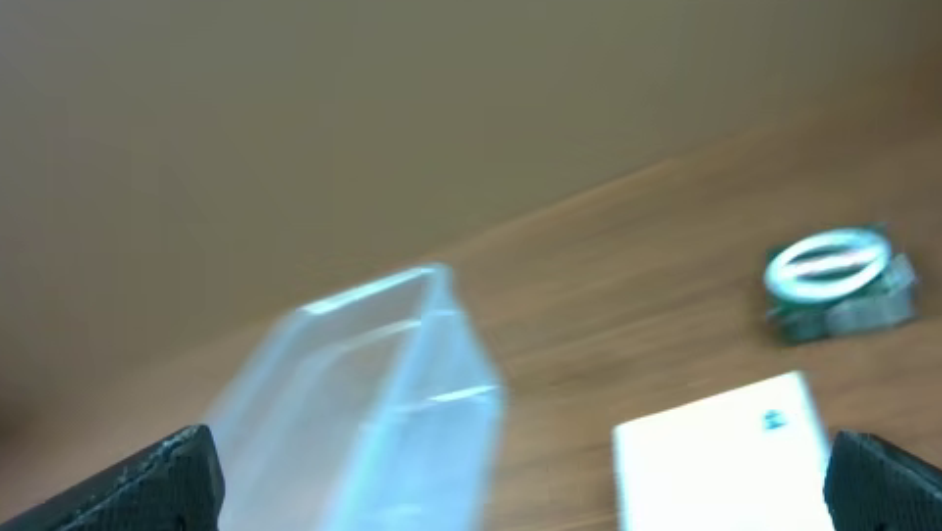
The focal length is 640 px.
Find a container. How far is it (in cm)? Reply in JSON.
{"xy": [335, 428], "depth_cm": 43.8}
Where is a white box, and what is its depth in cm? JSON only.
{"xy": [723, 457], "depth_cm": 25.5}
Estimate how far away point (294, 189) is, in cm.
65.6
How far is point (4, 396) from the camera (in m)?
0.837
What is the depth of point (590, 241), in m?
0.547
